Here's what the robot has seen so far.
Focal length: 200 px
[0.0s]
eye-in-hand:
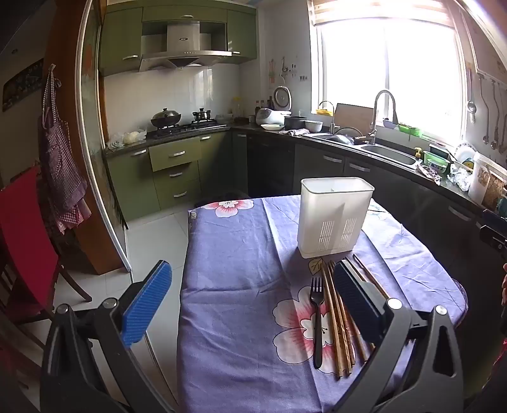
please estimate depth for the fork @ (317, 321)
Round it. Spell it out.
Twenty-six centimetres
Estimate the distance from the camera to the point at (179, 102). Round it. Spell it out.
One hundred ninety-two centimetres
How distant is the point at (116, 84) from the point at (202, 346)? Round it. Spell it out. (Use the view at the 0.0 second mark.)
Two hundred thirty-five centimetres
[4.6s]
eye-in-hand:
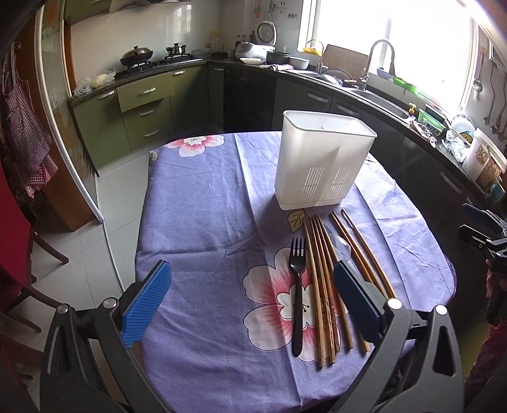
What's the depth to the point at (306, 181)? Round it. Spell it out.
Twenty-eight centimetres
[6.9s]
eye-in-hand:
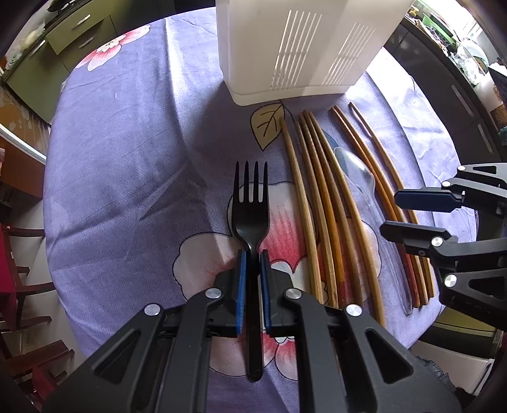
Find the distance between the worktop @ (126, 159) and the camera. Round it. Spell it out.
Fourteen centimetres
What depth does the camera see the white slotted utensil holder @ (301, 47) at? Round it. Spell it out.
Ten centimetres
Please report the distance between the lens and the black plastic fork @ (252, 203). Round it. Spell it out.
Thirteen centimetres
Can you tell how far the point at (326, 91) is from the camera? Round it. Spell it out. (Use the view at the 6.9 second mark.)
Sixteen centimetres
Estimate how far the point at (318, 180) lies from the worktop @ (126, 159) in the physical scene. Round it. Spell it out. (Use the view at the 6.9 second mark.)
Sixteen centimetres
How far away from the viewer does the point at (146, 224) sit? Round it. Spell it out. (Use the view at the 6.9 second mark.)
Thirteen centimetres
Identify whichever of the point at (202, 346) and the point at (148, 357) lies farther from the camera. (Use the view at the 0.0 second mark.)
The point at (148, 357)
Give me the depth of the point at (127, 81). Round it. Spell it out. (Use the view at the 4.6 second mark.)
One hundred five centimetres
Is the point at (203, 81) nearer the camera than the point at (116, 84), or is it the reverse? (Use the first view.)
The point at (116, 84)
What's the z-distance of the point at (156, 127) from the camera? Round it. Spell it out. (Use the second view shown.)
One hundred fifty-five centimetres
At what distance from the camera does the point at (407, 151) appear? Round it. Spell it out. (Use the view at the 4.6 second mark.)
Sixty-three centimetres
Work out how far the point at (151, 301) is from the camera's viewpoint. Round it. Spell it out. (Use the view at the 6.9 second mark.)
Twelve centimetres
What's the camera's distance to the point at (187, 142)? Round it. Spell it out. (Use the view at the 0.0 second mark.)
One hundred sixty centimetres
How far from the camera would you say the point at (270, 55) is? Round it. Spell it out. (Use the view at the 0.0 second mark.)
One hundred seventy-four centimetres
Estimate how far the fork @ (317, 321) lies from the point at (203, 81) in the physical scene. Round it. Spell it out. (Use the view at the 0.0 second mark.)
Two hundred fifty-two centimetres
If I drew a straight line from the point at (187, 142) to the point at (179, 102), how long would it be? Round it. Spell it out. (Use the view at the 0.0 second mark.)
Seventy-seven centimetres
